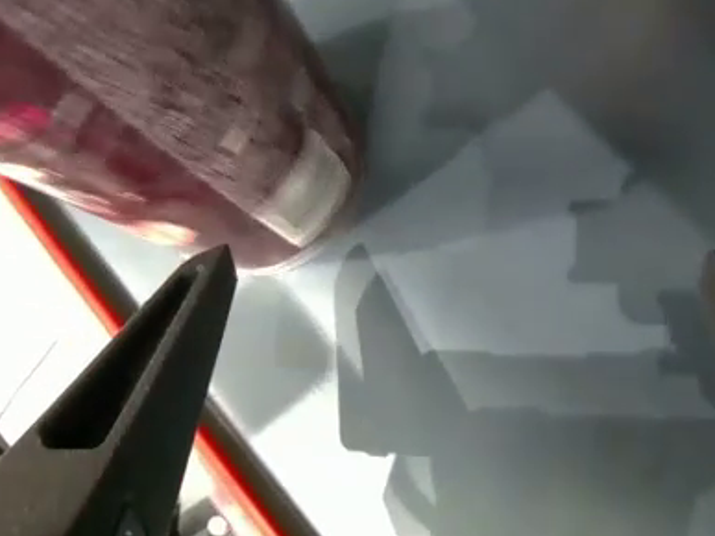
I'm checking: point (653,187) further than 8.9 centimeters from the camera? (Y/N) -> Y.
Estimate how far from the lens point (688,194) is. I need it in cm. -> Around 17.9 centimeters.
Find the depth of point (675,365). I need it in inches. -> Around 6.7 inches.
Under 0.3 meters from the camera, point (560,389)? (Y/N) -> Y.
